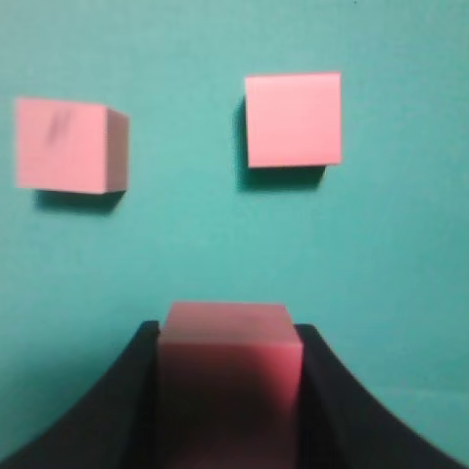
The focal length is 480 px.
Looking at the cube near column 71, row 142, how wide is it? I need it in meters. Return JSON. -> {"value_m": 0.041}
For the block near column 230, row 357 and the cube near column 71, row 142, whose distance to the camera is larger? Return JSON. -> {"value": "cube"}
